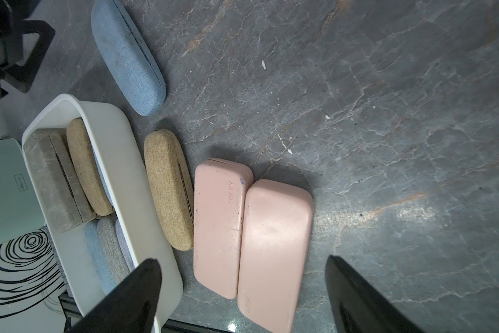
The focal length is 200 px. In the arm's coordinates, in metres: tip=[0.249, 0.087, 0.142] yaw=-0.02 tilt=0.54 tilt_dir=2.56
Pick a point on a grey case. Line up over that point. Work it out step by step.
Grey case: pixel (65, 204)
Where the gripper would land: (300, 185)
Error right in the image ≈ -0.365 m
Error up in the image ≈ -0.071 m
Image right, in the arm's axes = (cos(yaw), sin(yaw)) = (cos(-0.02), sin(-0.02)) = (1.000, -0.020)
Image up, in the arm's axes = (-sin(yaw), cos(yaw)) = (0.020, 1.000)
Move = error right × image right + error up × image up = -0.365 × (1.000, -0.020) + (-0.071) × (0.020, 1.000) = (-0.366, -0.064) m
New position = tip + move = (0.249, 0.087) + (-0.366, -0.064) = (-0.117, 0.023) m
Length of the move = √((-0.366)² + (-0.064)²) = 0.372 m
Lined up before moving (within 0.02 m)? 0.372 ≥ 0.02, so no
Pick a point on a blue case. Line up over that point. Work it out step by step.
Blue case: pixel (126, 54)
Where the gripper would land: (300, 185)
Error right in the image ≈ -0.216 m
Error up in the image ≈ 0.135 m
Image right, in the arm's axes = (cos(yaw), sin(yaw)) = (cos(-0.02), sin(-0.02)) = (1.000, -0.020)
Image up, in the arm's axes = (-sin(yaw), cos(yaw)) = (0.020, 1.000)
Move = error right × image right + error up × image up = -0.216 × (1.000, -0.020) + 0.135 × (0.020, 1.000) = (-0.213, 0.139) m
New position = tip + move = (0.249, 0.087) + (-0.213, 0.139) = (0.036, 0.226) m
Length of the move = √((-0.213)² + 0.139²) = 0.254 m
Lined up before moving (within 0.02 m)? 0.254 ≥ 0.02, so no
